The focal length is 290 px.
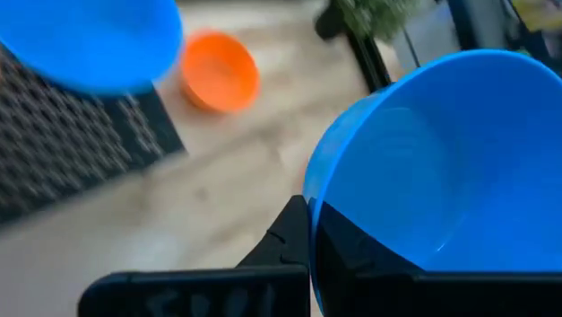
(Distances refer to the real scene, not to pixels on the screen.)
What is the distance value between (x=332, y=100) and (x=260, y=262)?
57.3cm

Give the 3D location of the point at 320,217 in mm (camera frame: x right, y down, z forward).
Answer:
(12, 18, 87)

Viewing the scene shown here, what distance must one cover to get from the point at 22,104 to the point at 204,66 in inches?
10.43

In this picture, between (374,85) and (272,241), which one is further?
(374,85)

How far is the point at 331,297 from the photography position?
7.5 centimetres

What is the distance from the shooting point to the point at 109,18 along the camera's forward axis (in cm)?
24.0

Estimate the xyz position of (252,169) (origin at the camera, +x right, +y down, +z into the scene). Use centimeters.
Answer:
(-4.5, 1.7, 46.4)

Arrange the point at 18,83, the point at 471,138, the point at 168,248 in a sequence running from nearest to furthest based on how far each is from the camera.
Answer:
the point at 471,138 < the point at 18,83 < the point at 168,248

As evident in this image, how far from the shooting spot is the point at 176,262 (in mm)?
373

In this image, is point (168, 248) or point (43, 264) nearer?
point (43, 264)

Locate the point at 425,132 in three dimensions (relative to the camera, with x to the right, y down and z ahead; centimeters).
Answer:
(7.3, -1.3, 14.6)

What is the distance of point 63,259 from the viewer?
30.9cm

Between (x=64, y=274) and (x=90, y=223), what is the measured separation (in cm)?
5.6

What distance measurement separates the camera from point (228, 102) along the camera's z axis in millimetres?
453

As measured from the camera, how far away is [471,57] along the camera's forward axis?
0.11 meters

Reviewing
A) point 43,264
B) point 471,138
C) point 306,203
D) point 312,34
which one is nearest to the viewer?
point 306,203

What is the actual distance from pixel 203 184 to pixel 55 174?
0.21 m

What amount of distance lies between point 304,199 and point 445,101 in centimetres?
8.7

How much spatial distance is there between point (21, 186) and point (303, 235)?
22.1 cm

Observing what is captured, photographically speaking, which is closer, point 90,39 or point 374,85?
point 90,39

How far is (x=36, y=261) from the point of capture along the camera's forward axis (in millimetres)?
296

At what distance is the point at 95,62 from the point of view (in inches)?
8.38

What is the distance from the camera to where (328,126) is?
0.58 m
